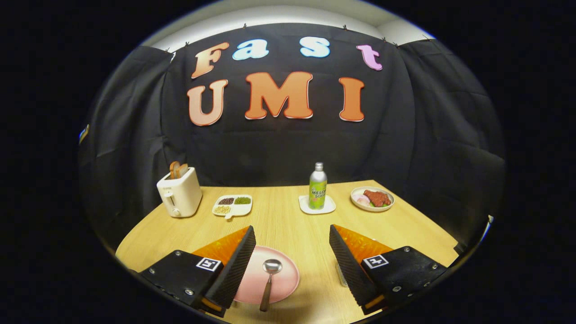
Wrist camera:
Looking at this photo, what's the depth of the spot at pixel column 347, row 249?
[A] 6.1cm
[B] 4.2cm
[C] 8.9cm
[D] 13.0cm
C
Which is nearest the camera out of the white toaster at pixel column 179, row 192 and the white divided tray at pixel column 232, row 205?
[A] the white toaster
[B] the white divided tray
A
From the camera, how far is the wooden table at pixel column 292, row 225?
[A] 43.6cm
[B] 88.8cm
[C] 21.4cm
A
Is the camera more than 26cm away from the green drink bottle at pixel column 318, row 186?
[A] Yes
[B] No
A
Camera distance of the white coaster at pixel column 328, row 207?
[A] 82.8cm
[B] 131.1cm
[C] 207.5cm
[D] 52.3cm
D
